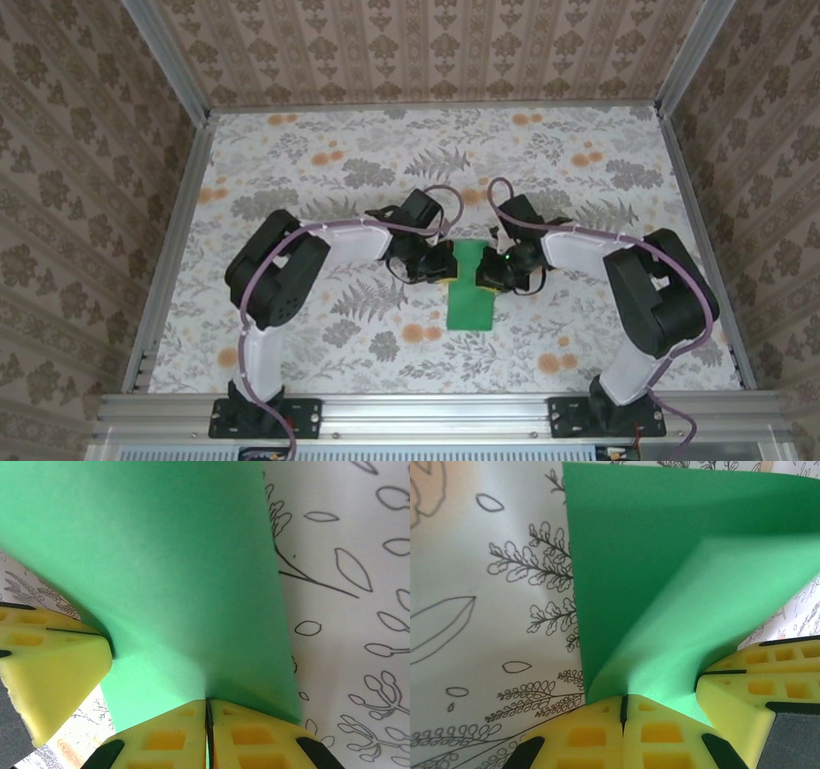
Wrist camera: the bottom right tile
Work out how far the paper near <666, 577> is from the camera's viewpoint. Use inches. Its depth is about 3.1 inches.
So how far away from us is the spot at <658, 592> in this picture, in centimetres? It's 8.0 centimetres away.
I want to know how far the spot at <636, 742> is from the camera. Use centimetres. Estimated at 6.0 centimetres.
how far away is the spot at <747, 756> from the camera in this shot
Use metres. Roughly 0.099 metres from the viewpoint.
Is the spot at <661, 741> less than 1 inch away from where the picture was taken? No.
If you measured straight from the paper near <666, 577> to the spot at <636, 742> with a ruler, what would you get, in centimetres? 4.8 centimetres
